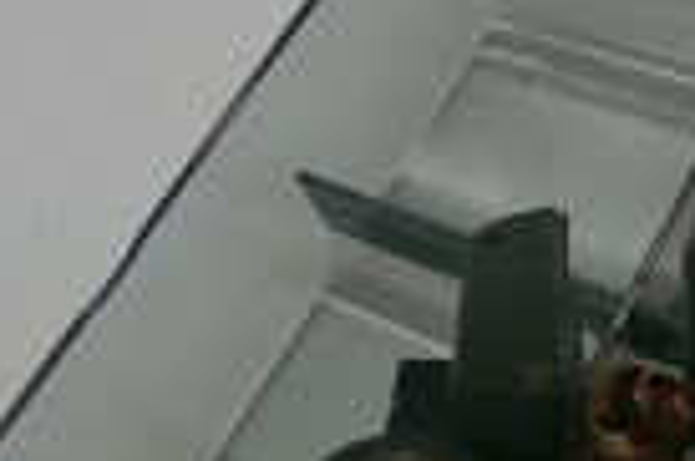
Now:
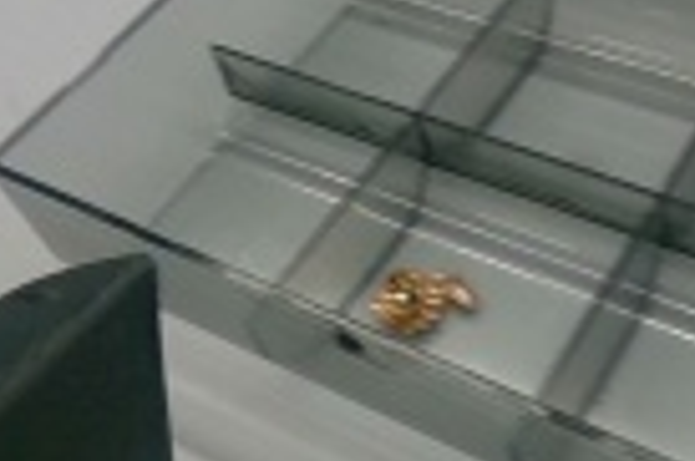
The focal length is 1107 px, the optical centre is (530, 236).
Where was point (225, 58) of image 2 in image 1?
[318, 190]
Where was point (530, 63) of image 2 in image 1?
out of view
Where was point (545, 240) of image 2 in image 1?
out of view
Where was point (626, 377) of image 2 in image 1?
out of view
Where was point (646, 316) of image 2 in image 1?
out of view
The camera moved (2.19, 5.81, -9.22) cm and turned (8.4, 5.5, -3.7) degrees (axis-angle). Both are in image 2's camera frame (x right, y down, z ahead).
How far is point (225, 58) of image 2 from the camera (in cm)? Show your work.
Same point in image 1: (318, 190)
Lens distortion: small
With the camera's turn undone = (318, 190) rotated by (-8.4, -5.5, 3.7) degrees = (202, 336)
Disparity in y = 336 − 58 = 278 px
Pixels from centre = 336 − 236 = 100 px
Depth = (focal length × move down − pixels from centre × move ahead) / disparity = (1107 × 5.81 − 100 × (-9.22)) / 278 = (6431.67 − (-922)) / 278 = 7353.67 / 278 = 26.5 cm
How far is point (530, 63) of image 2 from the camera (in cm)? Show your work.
Same point in image 1: out of view, so can't triangulate
Depth ≈ 27.9 cm
